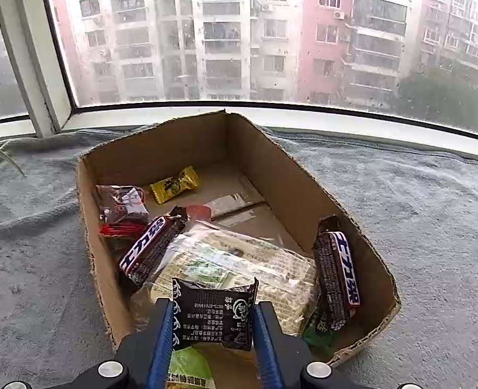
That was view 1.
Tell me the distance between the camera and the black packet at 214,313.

112 mm

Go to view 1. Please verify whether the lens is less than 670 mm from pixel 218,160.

yes

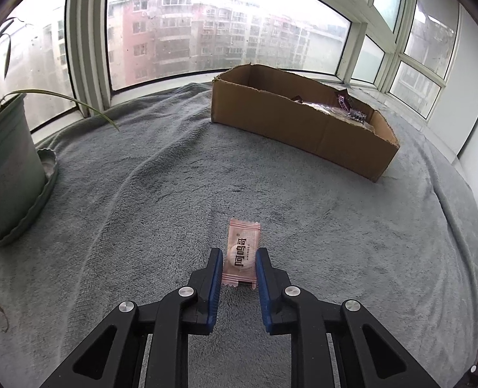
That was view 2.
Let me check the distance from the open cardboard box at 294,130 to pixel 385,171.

170 mm

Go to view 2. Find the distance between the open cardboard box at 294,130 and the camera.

221 mm

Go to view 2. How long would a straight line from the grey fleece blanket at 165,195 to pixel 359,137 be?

212 mm

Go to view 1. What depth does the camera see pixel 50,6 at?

314 mm

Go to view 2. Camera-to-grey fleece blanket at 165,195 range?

165 mm

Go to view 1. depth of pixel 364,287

203 mm

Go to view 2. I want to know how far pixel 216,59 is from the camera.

361 mm

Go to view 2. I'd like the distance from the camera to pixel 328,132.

204 mm

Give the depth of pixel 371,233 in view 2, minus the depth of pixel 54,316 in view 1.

-49 mm

